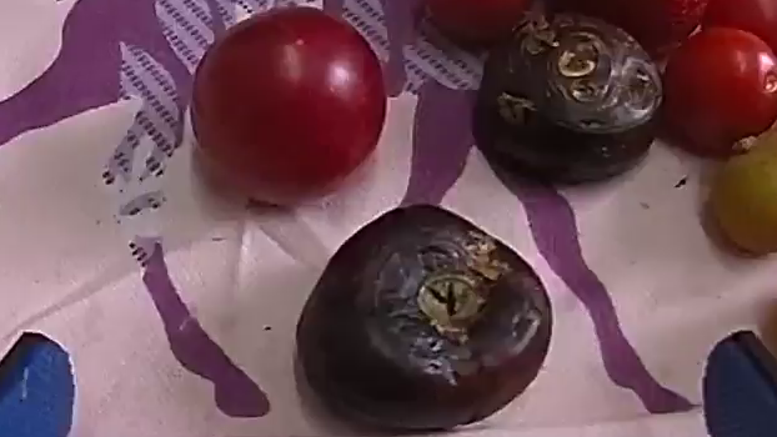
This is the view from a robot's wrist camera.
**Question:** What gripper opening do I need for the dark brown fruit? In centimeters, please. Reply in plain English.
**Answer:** A gripper closing on the dark brown fruit needs an opening of about 4.3 cm.

